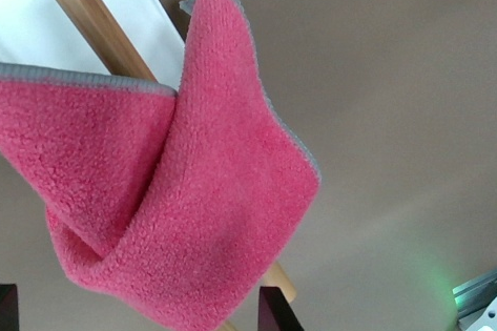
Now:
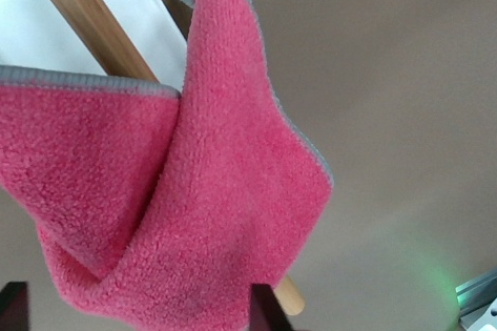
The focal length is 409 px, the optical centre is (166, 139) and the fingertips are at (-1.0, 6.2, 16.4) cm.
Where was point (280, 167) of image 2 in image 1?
[270, 162]
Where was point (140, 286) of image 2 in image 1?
[139, 263]
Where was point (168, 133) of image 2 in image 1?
[165, 127]
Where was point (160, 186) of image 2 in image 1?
[157, 174]
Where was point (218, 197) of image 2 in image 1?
[209, 185]
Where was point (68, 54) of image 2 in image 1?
[77, 56]
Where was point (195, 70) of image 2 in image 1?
[191, 72]
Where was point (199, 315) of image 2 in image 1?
[192, 294]
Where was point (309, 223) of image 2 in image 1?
[297, 214]
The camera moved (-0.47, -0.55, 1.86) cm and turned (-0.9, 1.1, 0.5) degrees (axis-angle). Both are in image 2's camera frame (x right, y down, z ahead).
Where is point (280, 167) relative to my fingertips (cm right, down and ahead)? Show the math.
Same point in image 1: (270, 162)
Lens distortion: small
Corrected for the turn = (270, 162) rotated by (0.9, -1.1, -0.5) degrees = (262, 155)
Disparity in x = 262 − 280 = -18 px
Pixels from centre = 262 − 166 = 96 px
Depth = (focal length × move right − pixels from centre × move ahead) ÷ disparity = (409 × (-0.47) − 96 × 1.86) ÷ (-18) = (-192.23 − 178.56) ÷ (-18) = -370.79 ÷ (-18) = 20.6 cm
Right of the camera = (x − centre x) × depth ÷ focal length = (280 − 166) × 20.6 ÷ 409 = 5.7 cm
Down from the camera = (y − centre y) × depth ÷ focal length = (167 − 139) × 20.6 ÷ 409 = 1.4 cm
Offset = (right, down, depth) − fingertips = (5.7, 1.4, 20.6) − (-1.0, 6.2, 16.4) = (6.7, -4.8, 4.2) cm
If I closed now, would that point be between the fingertips? no
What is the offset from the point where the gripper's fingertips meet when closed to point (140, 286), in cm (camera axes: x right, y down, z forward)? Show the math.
Same point in image 1: (139, 263)
Lens distortion: small
Corrected for the turn = (139, 263) rotated by (0.9, -1.1, -0.5) degrees = (132, 256)
Disparity in y = 256 − 286 = -30 px
Pixels from centre = 256 − 139 = 117 px
Depth = (focal length × move down − pixels from centre × move ahead) ÷ disparity = (409 × (-0.55) − 117 × 1.86) ÷ (-30) = (-224.95 − 217.62) ÷ (-30) = -442.57 ÷ (-30) = 14.8 cm
Right of the camera = (x − centre x) × depth ÷ focal length = (140 − 166) × 14.8 ÷ 409 = -0.9 cm
Down from the camera = (y − centre y) × depth ÷ focal length = (286 − 139) × 14.8 ÷ 409 = 5.3 cm
Offset = (right, down, depth) − fingertips = (-0.9, 5.3, 14.8) − (-1.0, 6.2, 16.4) = (0.1, -0.9, -1.6) cm
If I closed now, would that point be between the fingertips? maybe
